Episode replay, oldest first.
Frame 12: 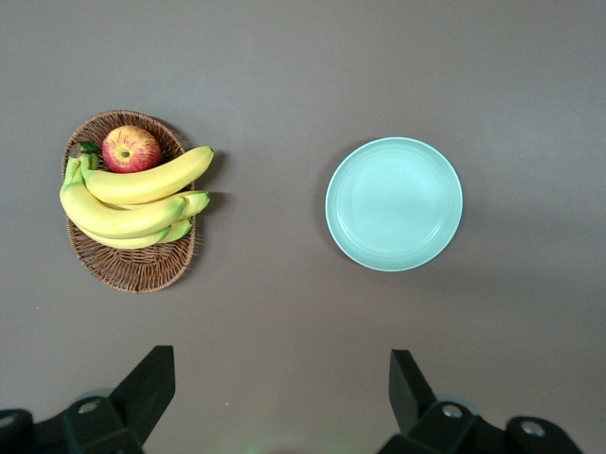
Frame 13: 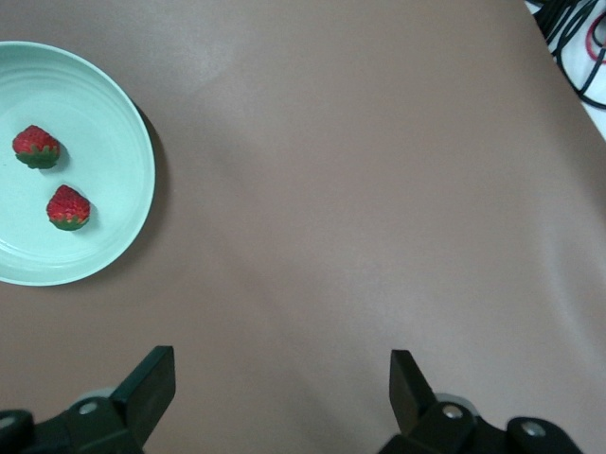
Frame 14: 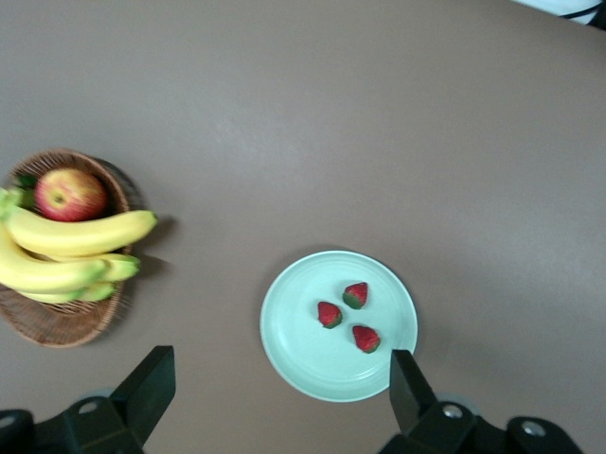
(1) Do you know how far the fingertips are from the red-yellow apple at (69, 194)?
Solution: Roughly 16.3 in.
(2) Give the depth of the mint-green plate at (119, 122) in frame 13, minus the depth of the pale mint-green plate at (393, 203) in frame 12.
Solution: -9.3 in.
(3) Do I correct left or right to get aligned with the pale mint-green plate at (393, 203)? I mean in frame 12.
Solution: Right.
